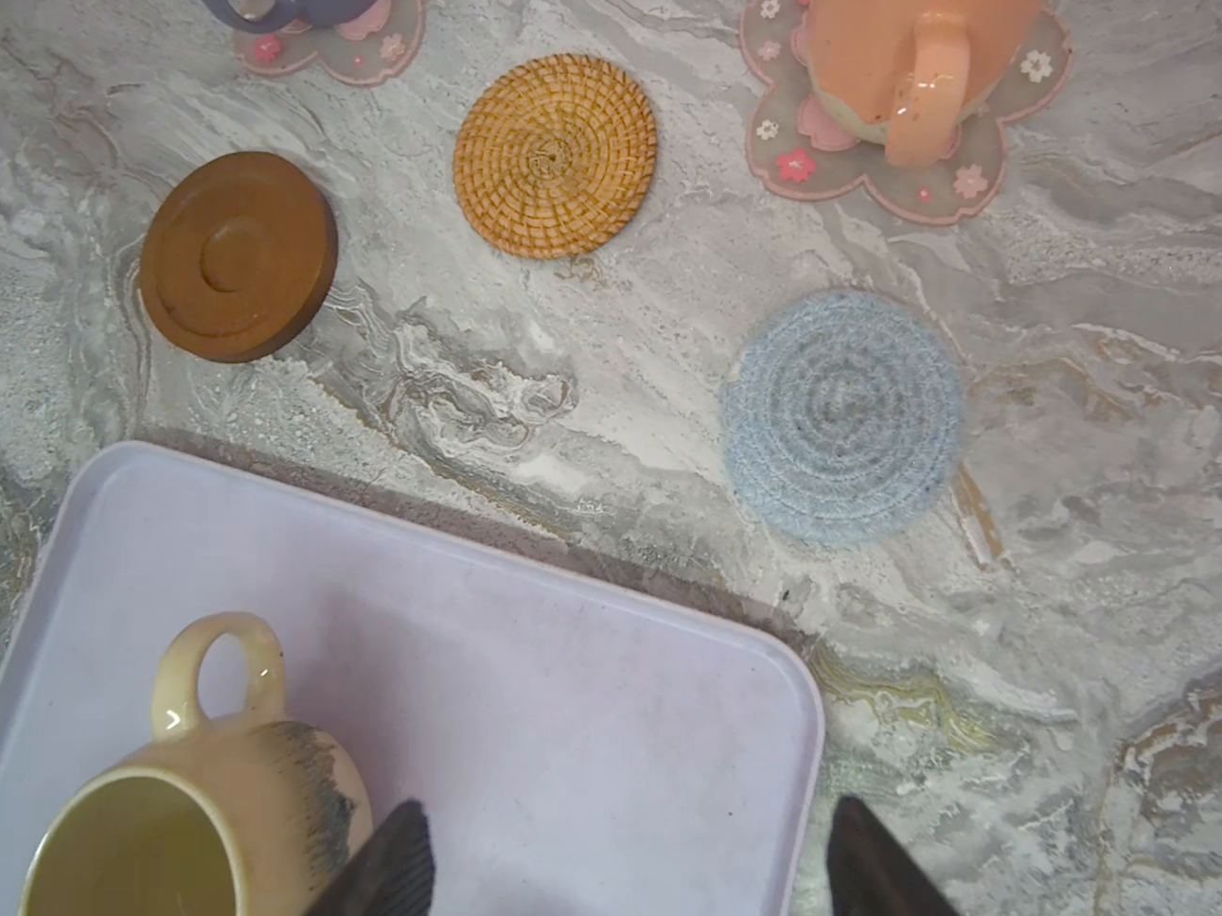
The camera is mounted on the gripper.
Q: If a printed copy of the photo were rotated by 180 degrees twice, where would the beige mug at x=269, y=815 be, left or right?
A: left
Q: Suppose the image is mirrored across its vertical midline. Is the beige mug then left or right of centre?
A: right
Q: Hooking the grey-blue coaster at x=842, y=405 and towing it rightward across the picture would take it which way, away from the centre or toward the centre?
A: away from the centre
